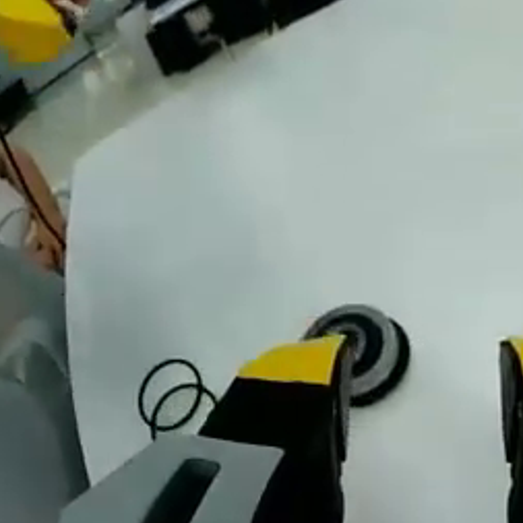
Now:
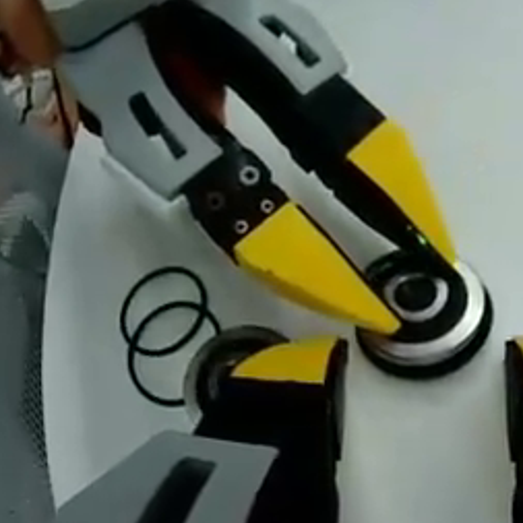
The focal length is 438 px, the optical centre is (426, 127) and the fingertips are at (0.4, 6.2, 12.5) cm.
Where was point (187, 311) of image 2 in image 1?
[188, 391]
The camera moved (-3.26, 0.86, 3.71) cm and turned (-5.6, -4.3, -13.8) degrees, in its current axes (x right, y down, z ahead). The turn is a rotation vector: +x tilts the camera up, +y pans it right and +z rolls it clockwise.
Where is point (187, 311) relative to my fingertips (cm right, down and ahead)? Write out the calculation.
In image 1: (188, 391)
Lens distortion: too large to triangulate
Depth ≈ 14.2 cm
Right of the camera ≈ -9.4 cm
Down from the camera ≈ 7.2 cm
Offset = (right, down, depth) − fingertips = (-9.4, 7.2, 14.2) − (0.4, 6.2, 12.5) = (-9.8, 1.0, 1.7) cm
Between the fingers? no
